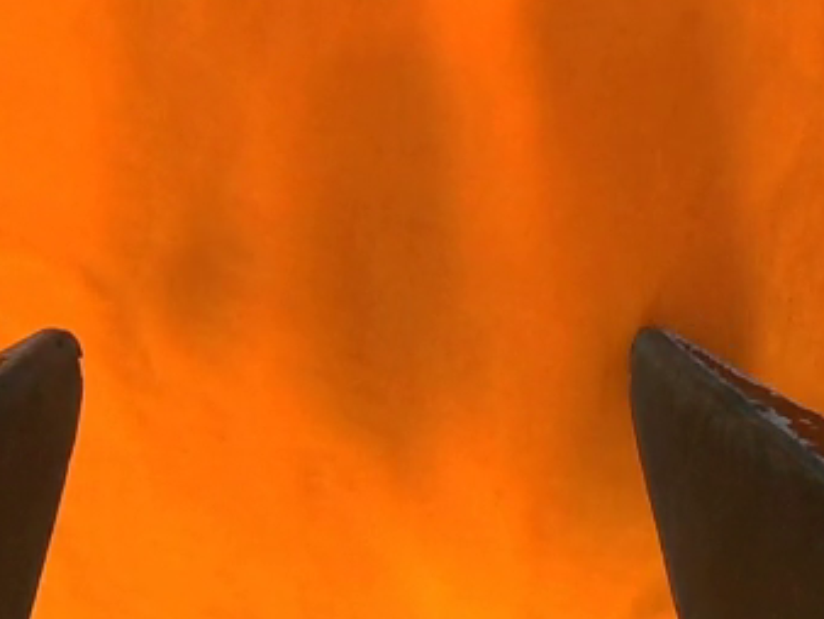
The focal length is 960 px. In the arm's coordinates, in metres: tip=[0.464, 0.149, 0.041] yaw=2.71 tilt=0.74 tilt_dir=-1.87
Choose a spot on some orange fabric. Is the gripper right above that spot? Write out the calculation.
Orange fabric: pixel (354, 23)
Spot straight below the gripper: (363, 329)
Error right in the picture: about -0.001 m
Error up in the picture: about 0.051 m
Picture right, in the arm's axes = (cos(yaw), sin(yaw)) = (cos(2.71), sin(2.71)) = (-0.908, 0.418)
Picture up, in the arm's axes = (-sin(yaw), cos(yaw)) = (-0.418, -0.908)
Move = error right * picture right + error up * picture up = -0.001 * (-0.908, 0.418) + 0.051 * (-0.418, -0.908) = (-0.020, -0.047) m
New position = tip + move = (0.464, 0.149) + (-0.020, -0.047) = (0.444, 0.102) m
Distance to move = sqrt((-0.020)^2 + (-0.047)^2) = 0.051 m
Lined up (within 0.02 m)? 0.051 >= 0.02, so no
